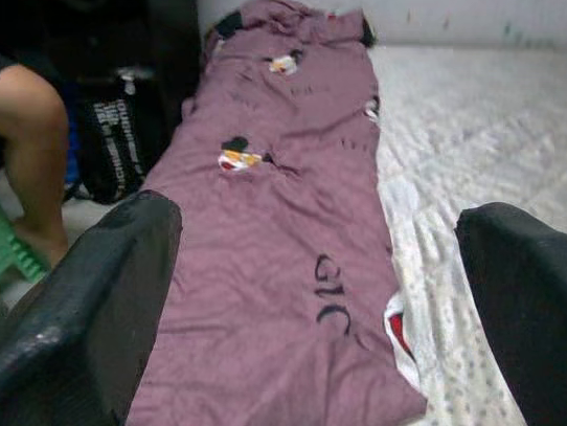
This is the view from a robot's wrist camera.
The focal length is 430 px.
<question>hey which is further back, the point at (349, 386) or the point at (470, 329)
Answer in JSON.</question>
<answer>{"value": "point at (470, 329)"}</answer>
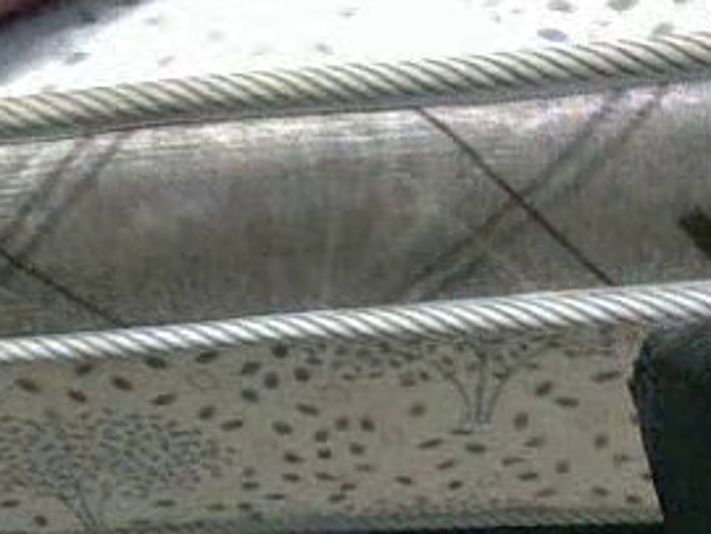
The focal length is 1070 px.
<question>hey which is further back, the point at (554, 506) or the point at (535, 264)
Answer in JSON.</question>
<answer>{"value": "point at (554, 506)"}</answer>
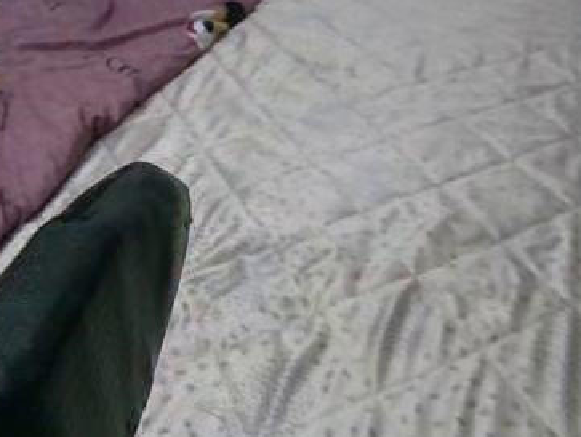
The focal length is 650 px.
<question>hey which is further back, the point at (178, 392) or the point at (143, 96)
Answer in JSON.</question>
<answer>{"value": "point at (143, 96)"}</answer>
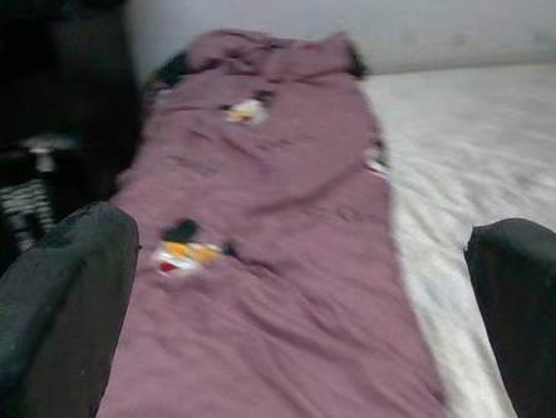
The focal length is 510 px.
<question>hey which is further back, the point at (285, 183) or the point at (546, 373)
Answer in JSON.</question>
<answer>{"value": "point at (285, 183)"}</answer>
